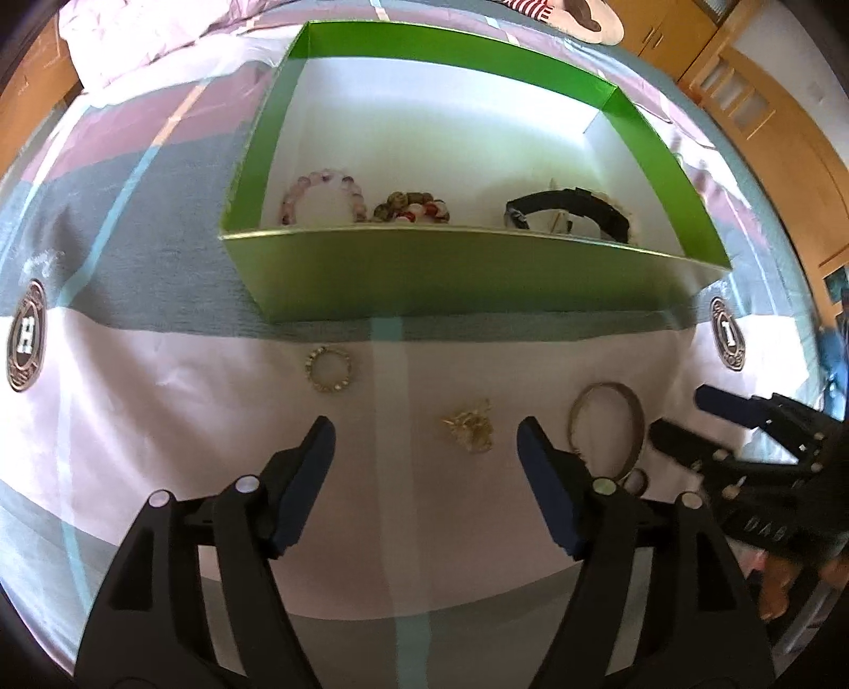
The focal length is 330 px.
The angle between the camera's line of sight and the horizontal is 69°.
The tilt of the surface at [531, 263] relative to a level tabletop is 89°.
